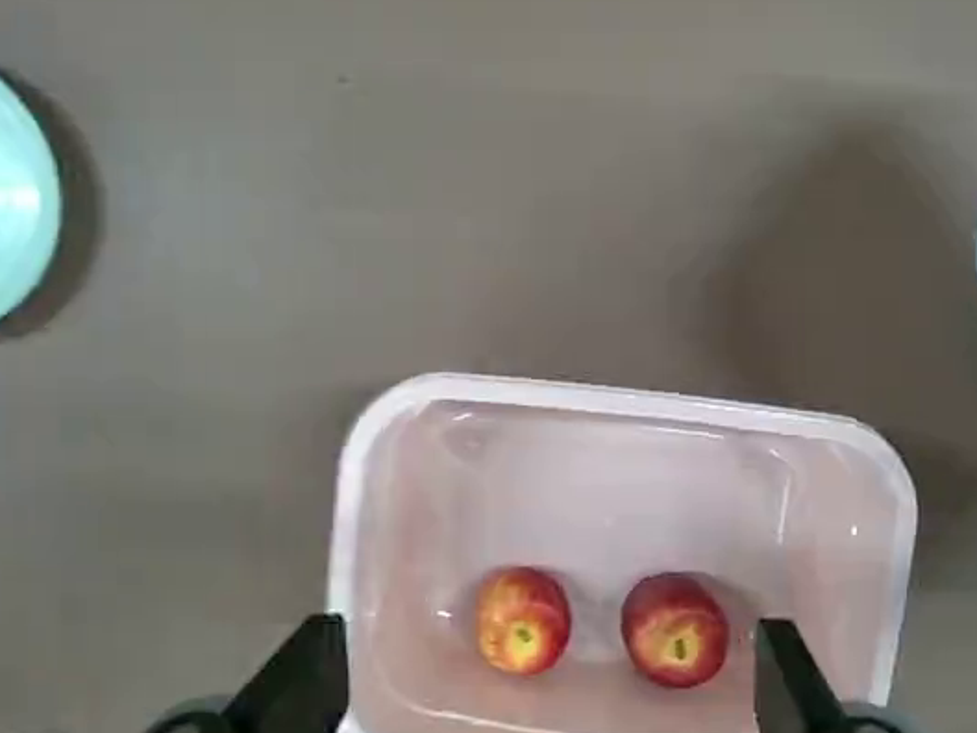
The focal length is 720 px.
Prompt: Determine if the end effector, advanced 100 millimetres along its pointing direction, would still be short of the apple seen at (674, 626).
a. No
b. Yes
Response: b

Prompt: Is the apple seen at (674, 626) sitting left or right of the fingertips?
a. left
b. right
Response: b

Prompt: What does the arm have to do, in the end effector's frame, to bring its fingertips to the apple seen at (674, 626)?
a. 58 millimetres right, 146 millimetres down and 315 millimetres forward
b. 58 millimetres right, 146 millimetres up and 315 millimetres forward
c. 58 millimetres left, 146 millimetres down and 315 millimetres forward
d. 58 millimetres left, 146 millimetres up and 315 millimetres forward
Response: a

